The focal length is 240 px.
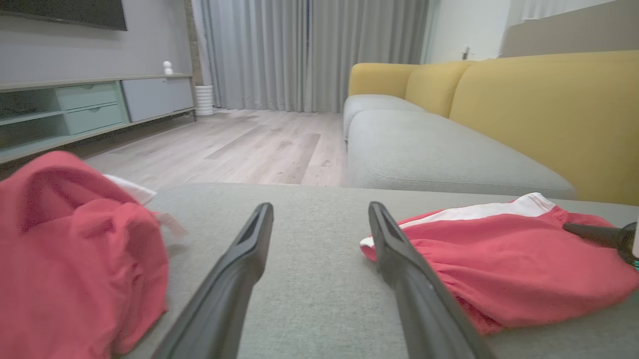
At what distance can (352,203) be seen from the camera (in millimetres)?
388

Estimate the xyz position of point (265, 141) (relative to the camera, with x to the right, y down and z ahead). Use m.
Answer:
(-0.462, -0.425, 2.103)

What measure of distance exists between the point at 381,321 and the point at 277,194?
27.2 centimetres

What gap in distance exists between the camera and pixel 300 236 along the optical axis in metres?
0.304

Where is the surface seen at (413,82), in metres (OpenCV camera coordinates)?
(0.896, -1.037, 2.308)

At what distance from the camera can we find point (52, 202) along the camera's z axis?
16.7 cm

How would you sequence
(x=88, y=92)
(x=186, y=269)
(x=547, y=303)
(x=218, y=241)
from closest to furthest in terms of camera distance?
(x=547, y=303), (x=186, y=269), (x=218, y=241), (x=88, y=92)

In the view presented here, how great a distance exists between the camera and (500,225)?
0.829 ft

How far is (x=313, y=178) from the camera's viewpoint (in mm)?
1417

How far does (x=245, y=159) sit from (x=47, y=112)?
46.49 inches

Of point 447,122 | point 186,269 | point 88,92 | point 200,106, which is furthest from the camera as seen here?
point 200,106

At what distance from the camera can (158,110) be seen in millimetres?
2156

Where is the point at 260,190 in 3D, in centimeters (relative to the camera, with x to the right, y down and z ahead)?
(-10.5, 0.0, 43.8)

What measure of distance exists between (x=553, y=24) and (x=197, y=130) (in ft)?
8.697

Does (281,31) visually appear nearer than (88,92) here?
No

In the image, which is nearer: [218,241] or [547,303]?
[547,303]

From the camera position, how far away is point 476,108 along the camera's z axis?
3.987 ft

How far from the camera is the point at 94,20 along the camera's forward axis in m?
1.736

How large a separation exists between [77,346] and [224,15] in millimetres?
4099

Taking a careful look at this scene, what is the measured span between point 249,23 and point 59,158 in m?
3.872

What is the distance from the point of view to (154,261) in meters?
0.204

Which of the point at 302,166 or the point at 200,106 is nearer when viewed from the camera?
the point at 302,166

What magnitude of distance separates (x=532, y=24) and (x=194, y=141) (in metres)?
2.397
